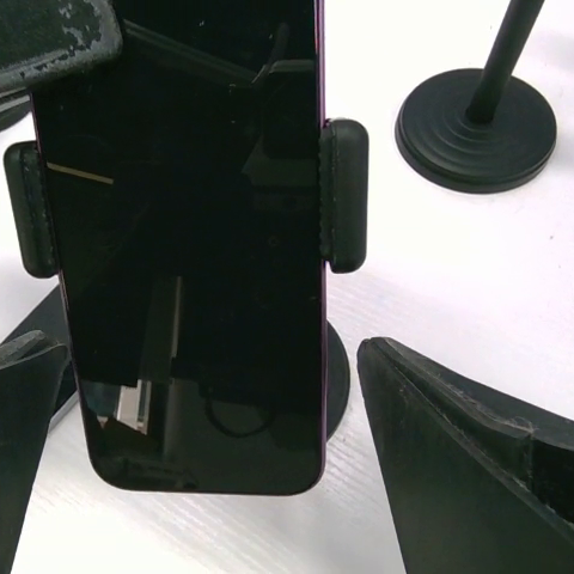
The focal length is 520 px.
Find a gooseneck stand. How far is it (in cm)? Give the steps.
Position in the image: (476, 120)
Edges: (402, 107), (538, 92)
Size in pixels = sqrt((538 - 402)**2 + (107 - 92)**2) = 137 px
Actual size ~ 9.8 cm
Distance from the camera = focal length * actual size / size in pixels = 520 * 9.8 / 137 = 37.2 cm
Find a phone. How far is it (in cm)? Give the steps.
Position in the image: (181, 130)
Edges: (56, 249), (320, 246)
Size in pixels = sqrt((320 - 56)**2 + (249 - 246)**2) = 264 px
Actual size ~ 6.4 cm
Distance from the camera = focal length * actual size / size in pixels = 520 * 6.4 / 264 = 12.6 cm
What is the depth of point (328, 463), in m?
0.30
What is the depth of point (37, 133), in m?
0.12
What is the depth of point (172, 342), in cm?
13.4
